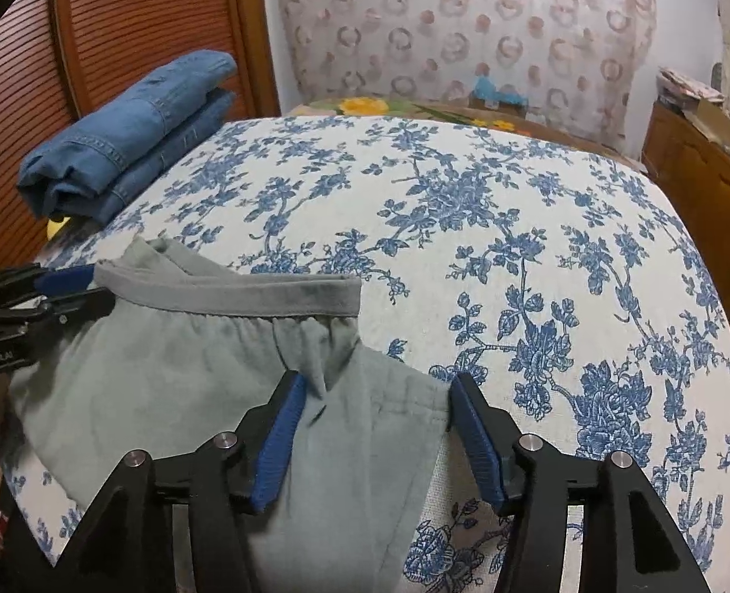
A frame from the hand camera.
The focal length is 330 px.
**I want the one farther from the camera, point 452,202 or point 456,336.**
Point 452,202

**What's the range from the camera to point 317,219? No need to be exact.**
~0.21 m

**Give the depth of point 450,381 relative to the camera. No need to be exact.**
~0.13 m

